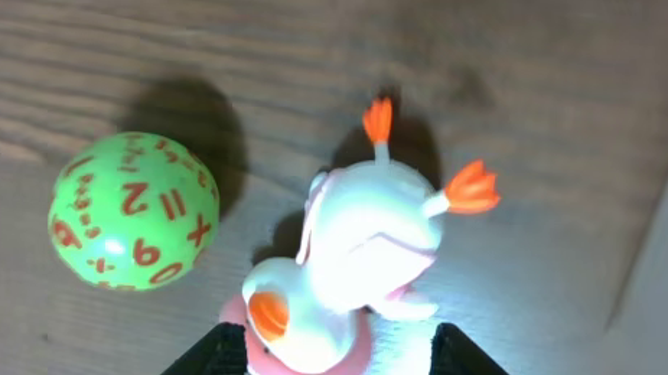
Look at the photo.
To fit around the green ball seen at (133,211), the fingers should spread 6 centimeters.
